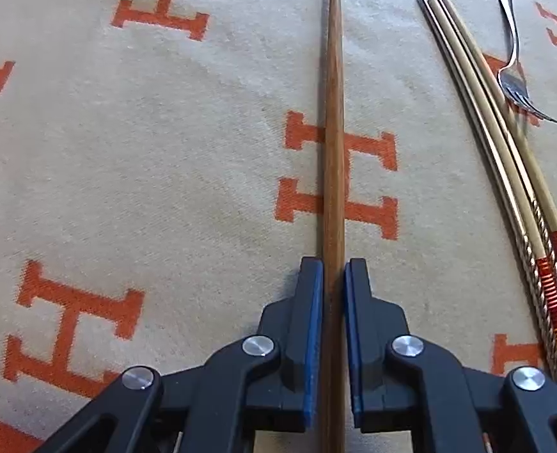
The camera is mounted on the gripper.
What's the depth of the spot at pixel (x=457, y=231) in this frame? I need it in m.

0.156 m.

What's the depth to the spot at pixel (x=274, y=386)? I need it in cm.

7.8 cm.

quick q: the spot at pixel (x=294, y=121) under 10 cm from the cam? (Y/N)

N.

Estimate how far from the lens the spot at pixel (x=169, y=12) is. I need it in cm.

16.7 cm.

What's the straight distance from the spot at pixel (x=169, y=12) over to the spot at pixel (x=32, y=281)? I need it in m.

0.136 m.

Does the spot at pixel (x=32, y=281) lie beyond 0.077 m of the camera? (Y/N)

Y.

